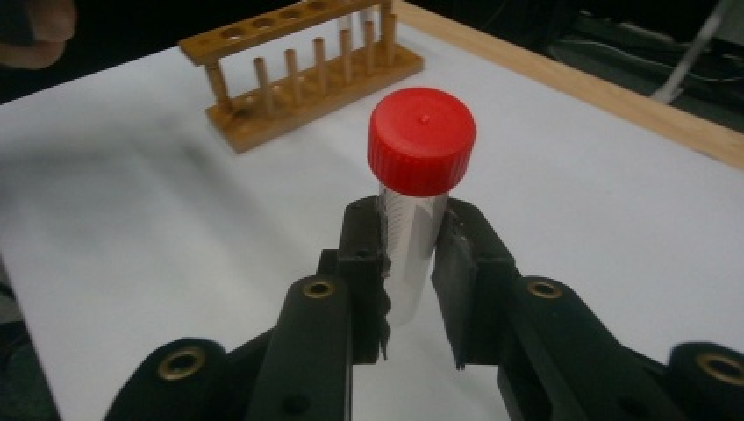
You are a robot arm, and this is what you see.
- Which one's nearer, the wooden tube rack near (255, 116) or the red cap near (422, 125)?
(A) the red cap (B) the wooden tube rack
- A
